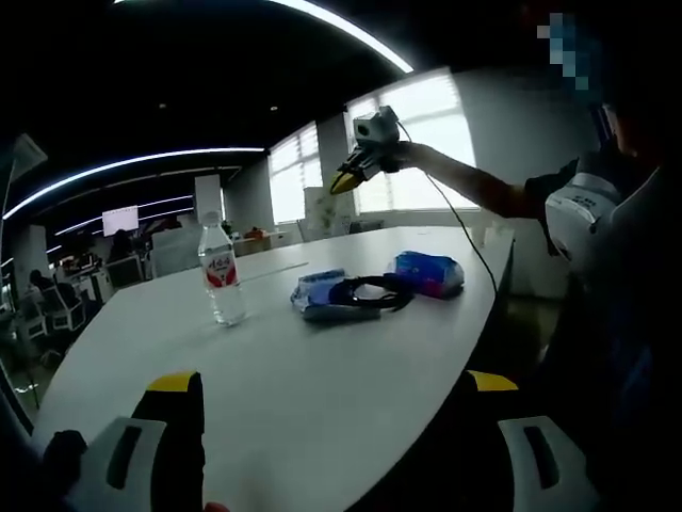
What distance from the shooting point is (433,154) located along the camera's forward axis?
41.0 cm

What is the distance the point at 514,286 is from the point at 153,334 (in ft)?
9.052

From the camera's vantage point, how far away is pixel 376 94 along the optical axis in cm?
244.0

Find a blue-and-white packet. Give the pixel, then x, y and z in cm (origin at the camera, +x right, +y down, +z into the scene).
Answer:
(317, 288), at (-4.2, 3.9, 41.7)

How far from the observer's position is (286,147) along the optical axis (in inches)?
162.19

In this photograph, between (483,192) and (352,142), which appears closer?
(483,192)

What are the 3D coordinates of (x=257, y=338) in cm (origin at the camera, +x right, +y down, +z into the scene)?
(-10.8, 9.3, 27.3)

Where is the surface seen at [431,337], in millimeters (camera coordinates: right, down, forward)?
(104, 79, 234)

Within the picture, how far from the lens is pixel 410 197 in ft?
8.464

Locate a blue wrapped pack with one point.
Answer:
(427, 274)

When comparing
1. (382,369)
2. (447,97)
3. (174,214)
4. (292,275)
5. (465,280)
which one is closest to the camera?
(382,369)

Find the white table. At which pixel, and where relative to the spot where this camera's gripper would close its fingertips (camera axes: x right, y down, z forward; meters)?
(309, 374), offset (-0.026, 0.052, 0.073)

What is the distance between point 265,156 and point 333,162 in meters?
2.308

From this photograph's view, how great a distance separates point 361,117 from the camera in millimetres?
351

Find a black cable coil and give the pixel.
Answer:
[372,293]

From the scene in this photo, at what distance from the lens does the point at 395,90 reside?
2226mm

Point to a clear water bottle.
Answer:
(221, 272)

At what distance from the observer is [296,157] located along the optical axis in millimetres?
3919

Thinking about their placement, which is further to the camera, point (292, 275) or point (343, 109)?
point (343, 109)

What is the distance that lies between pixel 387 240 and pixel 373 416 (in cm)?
98.7

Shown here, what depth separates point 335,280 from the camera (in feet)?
1.534

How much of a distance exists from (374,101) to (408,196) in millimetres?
1491
